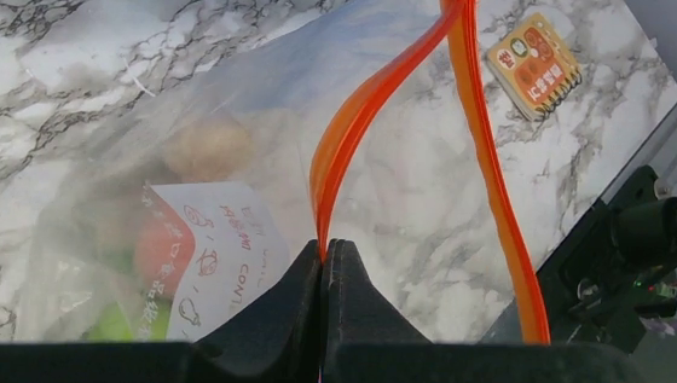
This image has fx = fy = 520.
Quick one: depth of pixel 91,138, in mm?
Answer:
334 mm
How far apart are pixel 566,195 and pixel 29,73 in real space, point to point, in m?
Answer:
0.462 m
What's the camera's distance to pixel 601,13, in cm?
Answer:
61.0 cm
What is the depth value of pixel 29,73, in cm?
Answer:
32.7 cm
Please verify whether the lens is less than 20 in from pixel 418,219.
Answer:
yes
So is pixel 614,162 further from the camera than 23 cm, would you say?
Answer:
yes
